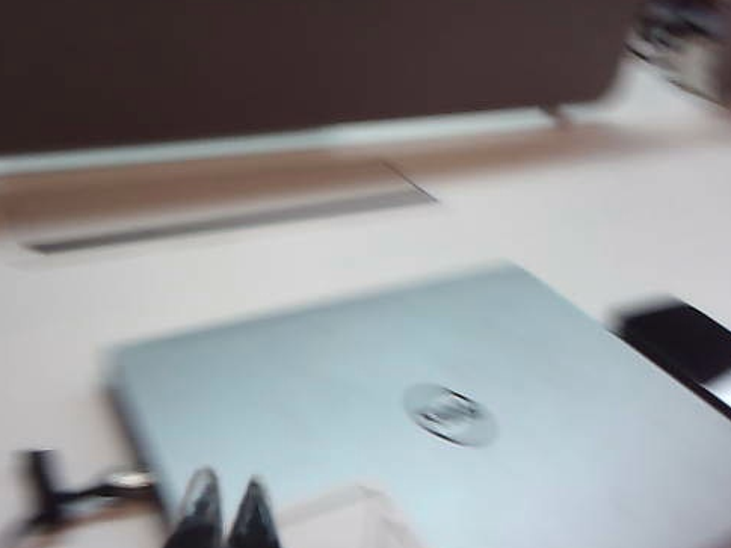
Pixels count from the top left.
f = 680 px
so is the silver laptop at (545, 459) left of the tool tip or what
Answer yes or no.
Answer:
no
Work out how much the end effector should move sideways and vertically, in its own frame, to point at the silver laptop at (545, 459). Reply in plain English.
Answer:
It's 13.8 centimeters right and 19.8 centimeters down in the gripper's frame.
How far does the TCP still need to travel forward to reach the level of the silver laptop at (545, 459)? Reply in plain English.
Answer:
That'd be 19.4 centimeters.
